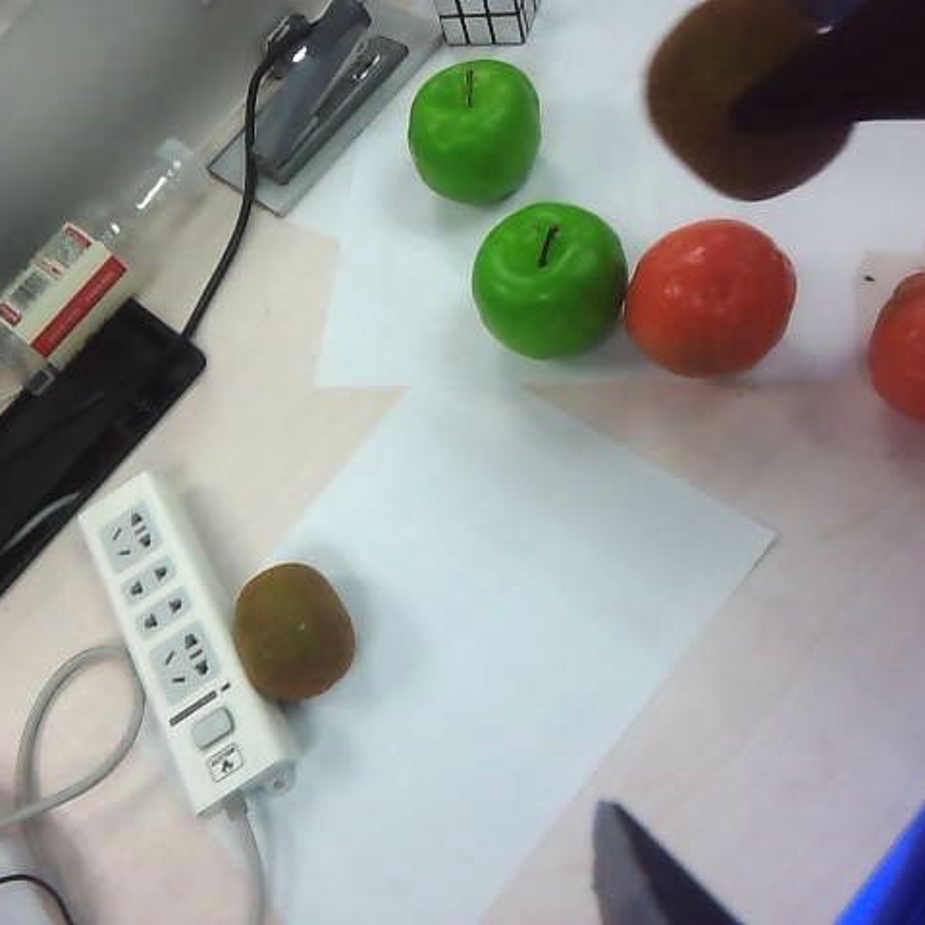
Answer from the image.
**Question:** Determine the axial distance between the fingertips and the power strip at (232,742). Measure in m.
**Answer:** The power strip at (232,742): 0.255m.

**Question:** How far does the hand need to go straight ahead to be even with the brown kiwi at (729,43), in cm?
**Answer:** Around 24.8cm to go.

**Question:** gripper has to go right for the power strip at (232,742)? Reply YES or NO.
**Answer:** NO

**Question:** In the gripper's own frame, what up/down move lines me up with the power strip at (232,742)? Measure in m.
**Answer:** Move the gripper 0.259m down.

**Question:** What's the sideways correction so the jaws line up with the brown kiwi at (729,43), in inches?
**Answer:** Roughly 5.2in to the right.

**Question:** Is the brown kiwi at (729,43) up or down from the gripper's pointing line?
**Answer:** It's up in the gripper's frame.

